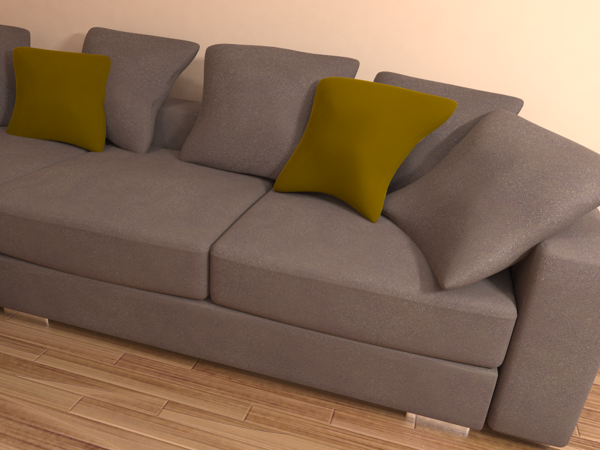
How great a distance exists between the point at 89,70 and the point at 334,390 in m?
1.98

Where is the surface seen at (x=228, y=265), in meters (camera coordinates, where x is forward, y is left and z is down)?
(1.79, 0.24, 0.14)

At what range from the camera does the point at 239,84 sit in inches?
93.7

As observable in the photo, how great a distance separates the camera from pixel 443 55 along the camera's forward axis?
8.84ft

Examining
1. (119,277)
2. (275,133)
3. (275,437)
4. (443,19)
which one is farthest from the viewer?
(443,19)

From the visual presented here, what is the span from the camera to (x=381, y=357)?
1.76 m

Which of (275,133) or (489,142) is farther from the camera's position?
(275,133)

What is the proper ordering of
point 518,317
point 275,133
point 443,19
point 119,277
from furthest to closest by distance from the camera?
point 443,19, point 275,133, point 119,277, point 518,317

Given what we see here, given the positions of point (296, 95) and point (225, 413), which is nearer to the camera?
point (225, 413)

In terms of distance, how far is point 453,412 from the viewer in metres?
1.76

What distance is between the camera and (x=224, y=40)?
2.98m

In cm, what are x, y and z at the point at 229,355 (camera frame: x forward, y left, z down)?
(194, 26, 49)

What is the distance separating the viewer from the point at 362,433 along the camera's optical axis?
1.79 meters

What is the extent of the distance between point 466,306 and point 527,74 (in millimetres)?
1568

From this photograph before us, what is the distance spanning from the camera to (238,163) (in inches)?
95.2

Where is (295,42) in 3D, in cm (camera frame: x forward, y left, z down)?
(287, 2, -101)

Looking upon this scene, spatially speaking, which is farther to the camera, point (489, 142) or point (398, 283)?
point (489, 142)

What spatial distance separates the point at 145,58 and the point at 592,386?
2554mm

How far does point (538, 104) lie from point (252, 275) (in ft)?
5.98

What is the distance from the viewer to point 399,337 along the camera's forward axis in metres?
1.70

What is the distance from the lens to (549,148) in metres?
1.66

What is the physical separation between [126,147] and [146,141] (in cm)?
12

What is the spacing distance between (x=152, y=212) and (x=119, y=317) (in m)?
0.44
